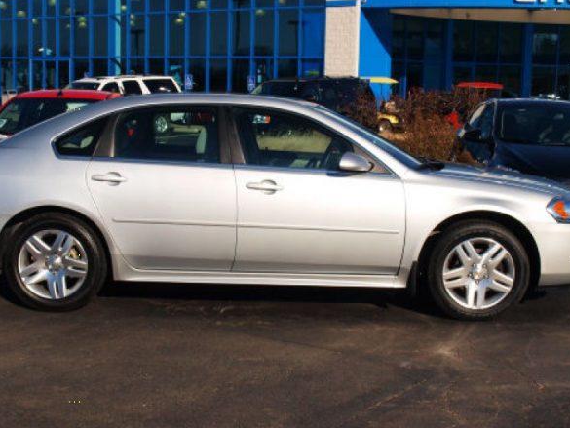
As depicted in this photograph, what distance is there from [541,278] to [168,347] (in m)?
2.77

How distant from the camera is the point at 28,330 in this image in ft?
19.0

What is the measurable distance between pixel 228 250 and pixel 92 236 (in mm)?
1012

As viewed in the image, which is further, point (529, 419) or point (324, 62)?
point (324, 62)

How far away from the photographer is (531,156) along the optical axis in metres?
9.03

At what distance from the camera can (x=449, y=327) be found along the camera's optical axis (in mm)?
6083

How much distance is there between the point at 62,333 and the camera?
5738 mm

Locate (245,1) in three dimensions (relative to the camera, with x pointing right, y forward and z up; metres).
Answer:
(-1.49, 31.33, 7.94)

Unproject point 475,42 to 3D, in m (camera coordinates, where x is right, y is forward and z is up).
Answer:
(8.01, 35.42, 7.20)

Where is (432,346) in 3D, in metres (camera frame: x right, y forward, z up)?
(0.98, 5.62, -0.88)

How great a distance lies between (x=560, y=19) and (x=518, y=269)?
31.6 metres

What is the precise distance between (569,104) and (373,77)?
19.4 meters

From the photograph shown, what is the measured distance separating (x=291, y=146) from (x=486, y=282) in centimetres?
173

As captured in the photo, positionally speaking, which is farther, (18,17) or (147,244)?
(18,17)

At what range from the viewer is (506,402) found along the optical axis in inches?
184

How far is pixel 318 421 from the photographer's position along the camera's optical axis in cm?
434

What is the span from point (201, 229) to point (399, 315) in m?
1.63

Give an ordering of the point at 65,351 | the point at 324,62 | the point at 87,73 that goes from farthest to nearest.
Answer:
the point at 87,73 > the point at 324,62 > the point at 65,351

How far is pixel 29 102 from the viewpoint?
10.4 metres

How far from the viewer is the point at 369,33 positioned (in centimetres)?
2973

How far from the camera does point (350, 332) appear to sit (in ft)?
19.3

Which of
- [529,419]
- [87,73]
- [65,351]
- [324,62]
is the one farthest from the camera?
[87,73]

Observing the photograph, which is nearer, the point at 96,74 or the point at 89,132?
the point at 89,132
